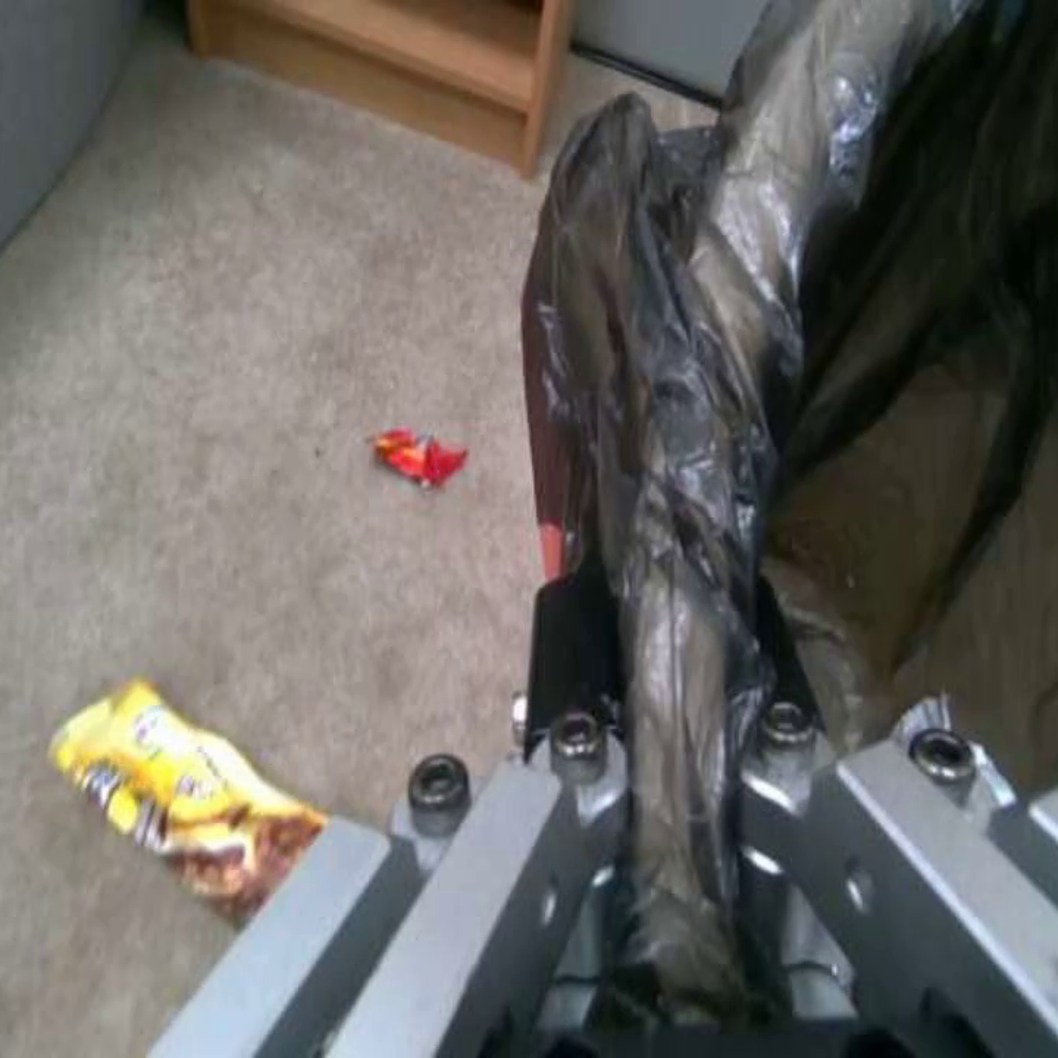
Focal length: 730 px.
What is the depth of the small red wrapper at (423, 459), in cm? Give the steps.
Actual size ≈ 6.5 cm
Opposite edges: (373, 441), (454, 471)
Size in the image = √((454 - 373)² + (471 - 441)²) = 86 px
Depth = focal length × actual size / size in the image = 730 × 6.5 / 86 = 55.2 cm
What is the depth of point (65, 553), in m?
0.460
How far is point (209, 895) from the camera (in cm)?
37.9
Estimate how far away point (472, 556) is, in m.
0.551
